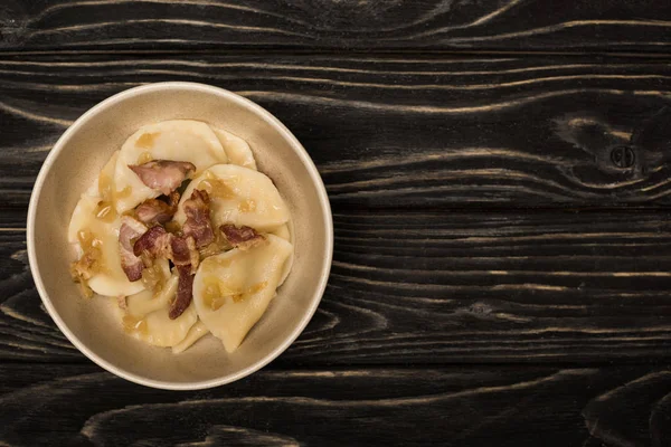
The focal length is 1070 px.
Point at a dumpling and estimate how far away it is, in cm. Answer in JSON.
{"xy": [102, 235], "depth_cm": 66.7}
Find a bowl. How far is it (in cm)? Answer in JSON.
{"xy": [96, 311], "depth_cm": 67.6}
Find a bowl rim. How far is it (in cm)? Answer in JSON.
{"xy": [270, 122], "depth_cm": 65.1}
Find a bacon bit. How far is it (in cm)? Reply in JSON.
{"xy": [163, 173], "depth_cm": 65.6}
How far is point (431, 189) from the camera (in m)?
0.703
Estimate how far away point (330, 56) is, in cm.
70.1
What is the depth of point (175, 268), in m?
0.670
